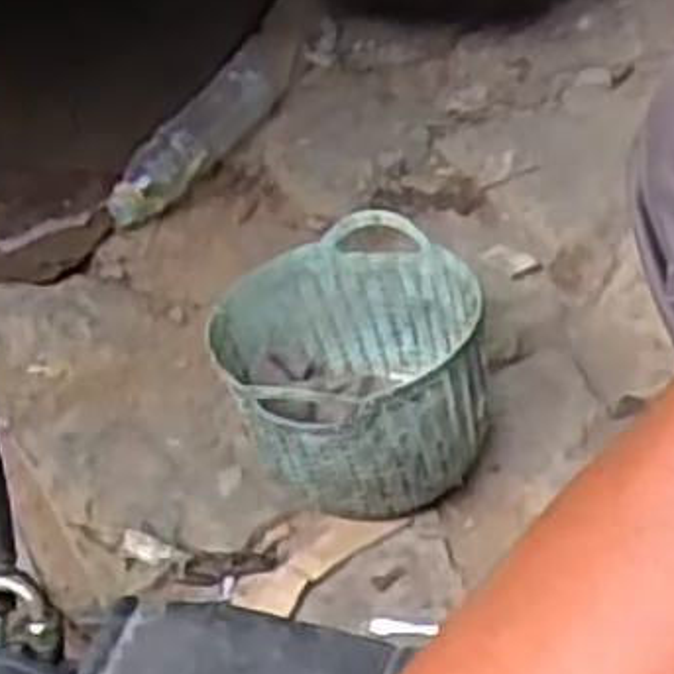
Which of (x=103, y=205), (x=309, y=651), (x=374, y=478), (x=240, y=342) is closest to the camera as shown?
(x=309, y=651)

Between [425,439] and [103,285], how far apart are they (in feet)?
1.20

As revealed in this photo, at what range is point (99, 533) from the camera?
3.154 ft

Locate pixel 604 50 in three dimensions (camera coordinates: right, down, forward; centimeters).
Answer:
(25.1, -26.9, 132.1)

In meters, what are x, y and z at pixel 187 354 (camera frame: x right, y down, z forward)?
(-0.117, 0.014, 1.106)

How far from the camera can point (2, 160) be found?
127.7 cm

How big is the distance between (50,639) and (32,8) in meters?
0.98

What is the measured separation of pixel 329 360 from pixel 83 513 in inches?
8.38

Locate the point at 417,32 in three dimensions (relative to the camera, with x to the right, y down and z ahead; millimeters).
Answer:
(77, -292, 1351)

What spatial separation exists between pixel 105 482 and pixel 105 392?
0.326 feet

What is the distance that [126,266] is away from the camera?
1.18 metres

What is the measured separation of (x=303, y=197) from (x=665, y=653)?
1.01 metres

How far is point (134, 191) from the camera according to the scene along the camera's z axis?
1202 mm

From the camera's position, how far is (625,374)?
103.9 cm

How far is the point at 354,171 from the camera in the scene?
122.7cm

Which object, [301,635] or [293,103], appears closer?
[301,635]

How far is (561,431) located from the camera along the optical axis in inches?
38.65

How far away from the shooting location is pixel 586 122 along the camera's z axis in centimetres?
124.4

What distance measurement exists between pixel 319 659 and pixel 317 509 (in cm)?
28.8

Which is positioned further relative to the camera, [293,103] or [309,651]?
[293,103]

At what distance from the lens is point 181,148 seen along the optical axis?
4.004ft

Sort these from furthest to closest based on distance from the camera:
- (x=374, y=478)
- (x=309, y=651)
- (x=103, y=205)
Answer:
(x=103, y=205) > (x=374, y=478) > (x=309, y=651)
